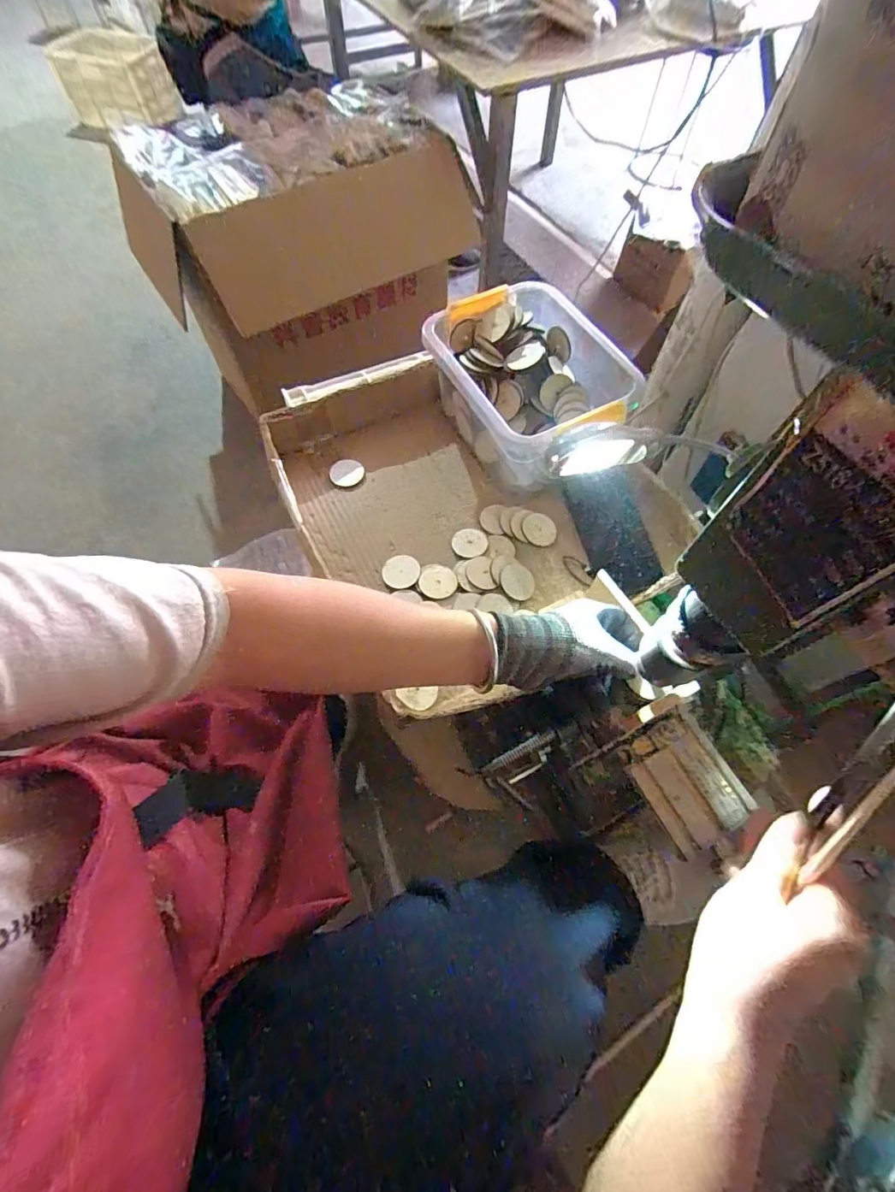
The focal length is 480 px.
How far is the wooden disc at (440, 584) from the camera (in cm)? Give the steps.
Edge pixels: (417, 584), (458, 584)
True size ≈ 4.6 cm
Size in pixels = 458 - 417 = 41 px
Distance from the camera = focal length × true size / size in pixels = 480 × 4.6 / 41 = 53.9 cm
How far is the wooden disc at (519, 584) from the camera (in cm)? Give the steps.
Edge pixels: (515, 561), (515, 601)
True size ≈ 4.6 cm
Size in pixels = 601 - 561 = 40 px
Distance from the camera = focal length × true size / size in pixels = 480 × 4.6 / 40 = 55.2 cm
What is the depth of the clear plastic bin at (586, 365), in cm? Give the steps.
Edge pixels: (422, 326), (553, 477)
True size ≈ 25.1 cm
Size in pixels = √((553 - 422)² + (477 - 326)²) = 200 px
Distance from the camera = focal length × true size / size in pixels = 480 × 25.1 / 200 = 60.2 cm
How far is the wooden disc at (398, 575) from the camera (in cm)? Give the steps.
Edge pixels: (381, 572), (420, 572)
True size ≈ 4.6 cm
Size in pixels = 420 - 381 = 39 px
Distance from the camera = focal length × true size / size in pixels = 480 × 4.6 / 39 = 56.6 cm
